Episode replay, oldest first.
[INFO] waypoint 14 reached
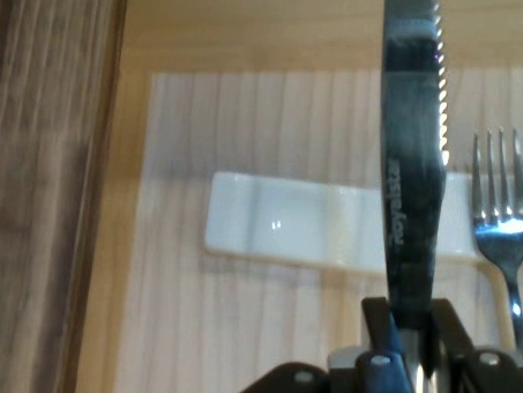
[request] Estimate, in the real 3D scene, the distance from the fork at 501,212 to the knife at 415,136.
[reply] 0.210 m
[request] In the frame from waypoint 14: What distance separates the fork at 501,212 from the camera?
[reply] 0.348 m
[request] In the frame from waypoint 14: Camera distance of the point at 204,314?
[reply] 0.395 m
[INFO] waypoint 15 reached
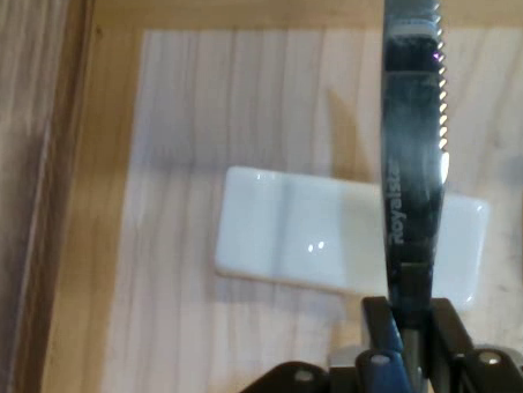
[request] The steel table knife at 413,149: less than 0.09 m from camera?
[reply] no
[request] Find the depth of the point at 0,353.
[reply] 0.195 m
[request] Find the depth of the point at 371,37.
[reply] 0.306 m
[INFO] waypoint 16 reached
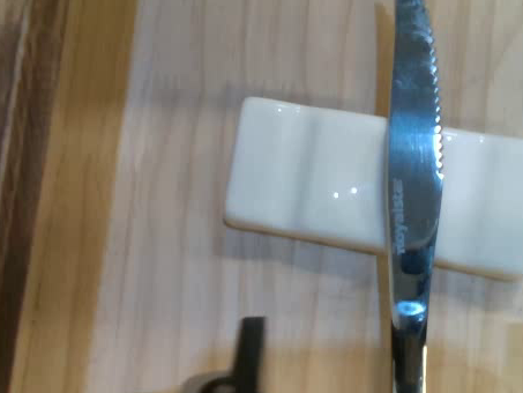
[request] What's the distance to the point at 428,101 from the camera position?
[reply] 0.238 m
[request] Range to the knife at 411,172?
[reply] 0.229 m
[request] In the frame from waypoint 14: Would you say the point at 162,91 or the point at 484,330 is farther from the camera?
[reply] the point at 162,91
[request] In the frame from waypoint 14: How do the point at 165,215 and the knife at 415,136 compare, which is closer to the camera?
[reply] the knife at 415,136
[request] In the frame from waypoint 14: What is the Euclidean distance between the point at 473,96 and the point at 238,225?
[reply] 0.151 m
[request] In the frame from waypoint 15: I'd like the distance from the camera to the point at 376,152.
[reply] 0.295 m
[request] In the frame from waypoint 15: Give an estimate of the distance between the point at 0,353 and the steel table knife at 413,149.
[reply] 0.124 m
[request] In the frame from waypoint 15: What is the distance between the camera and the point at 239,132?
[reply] 0.310 m
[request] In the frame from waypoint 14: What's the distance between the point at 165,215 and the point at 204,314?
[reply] 0.064 m
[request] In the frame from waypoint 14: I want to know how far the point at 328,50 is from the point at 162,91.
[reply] 0.109 m
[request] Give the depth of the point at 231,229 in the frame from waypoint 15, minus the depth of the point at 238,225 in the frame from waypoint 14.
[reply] -0.101 m
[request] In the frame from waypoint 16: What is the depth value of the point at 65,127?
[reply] 0.276 m
